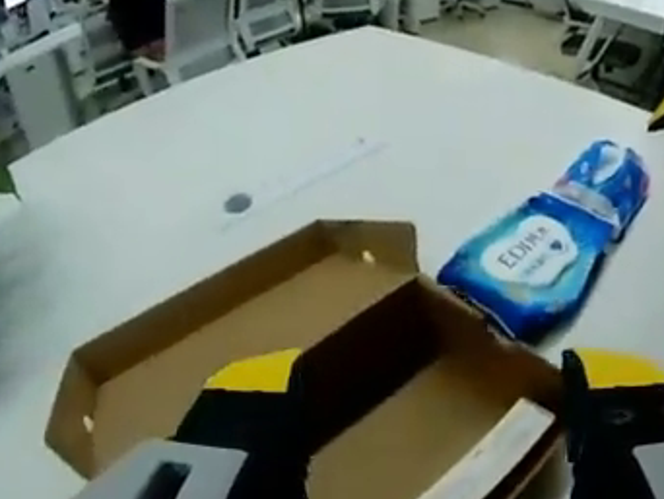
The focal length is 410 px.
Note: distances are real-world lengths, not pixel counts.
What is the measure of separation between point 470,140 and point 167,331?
49.3 cm

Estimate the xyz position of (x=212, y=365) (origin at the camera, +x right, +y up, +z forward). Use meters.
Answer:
(-0.107, -0.102, 0.338)

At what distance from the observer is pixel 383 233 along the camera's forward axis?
0.333 meters

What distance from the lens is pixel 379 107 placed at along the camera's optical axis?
697 mm

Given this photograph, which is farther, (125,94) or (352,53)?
(125,94)

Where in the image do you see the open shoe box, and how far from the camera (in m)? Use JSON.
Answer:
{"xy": [367, 439], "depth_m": 0.298}

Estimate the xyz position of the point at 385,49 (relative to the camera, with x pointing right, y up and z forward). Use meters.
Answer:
(0.119, 0.501, 0.941)

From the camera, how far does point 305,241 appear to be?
0.420 metres

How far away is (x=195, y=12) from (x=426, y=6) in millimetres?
2729

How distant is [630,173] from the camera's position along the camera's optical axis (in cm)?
38.5

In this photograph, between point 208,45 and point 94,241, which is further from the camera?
point 208,45

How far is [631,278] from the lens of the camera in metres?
0.348

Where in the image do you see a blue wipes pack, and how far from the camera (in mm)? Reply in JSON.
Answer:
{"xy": [527, 265], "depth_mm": 352}

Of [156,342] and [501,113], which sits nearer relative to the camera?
[156,342]

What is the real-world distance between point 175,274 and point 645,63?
2.701 meters

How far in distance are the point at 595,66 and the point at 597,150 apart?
1989 mm

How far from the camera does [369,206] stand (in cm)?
50.3

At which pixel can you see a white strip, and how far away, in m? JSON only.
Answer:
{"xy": [474, 472], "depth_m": 0.210}

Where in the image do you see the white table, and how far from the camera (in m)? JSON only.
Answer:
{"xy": [290, 129], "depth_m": 0.680}

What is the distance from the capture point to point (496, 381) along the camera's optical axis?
0.286 metres

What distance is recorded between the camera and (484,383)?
301 mm
